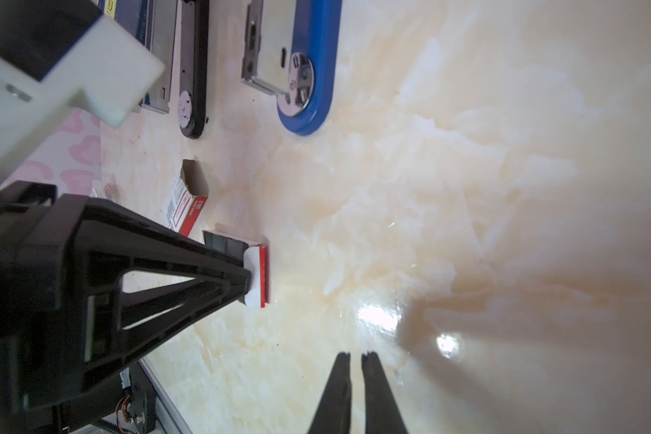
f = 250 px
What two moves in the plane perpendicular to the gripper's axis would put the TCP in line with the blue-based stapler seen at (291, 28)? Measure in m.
The gripper should go 0.027 m left and 0.111 m up.
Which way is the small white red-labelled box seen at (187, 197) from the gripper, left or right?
Left, no doubt.
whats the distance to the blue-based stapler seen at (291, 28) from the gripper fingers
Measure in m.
It measures 0.138 m.
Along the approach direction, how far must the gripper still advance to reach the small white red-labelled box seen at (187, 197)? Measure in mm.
Around 138 mm forward.
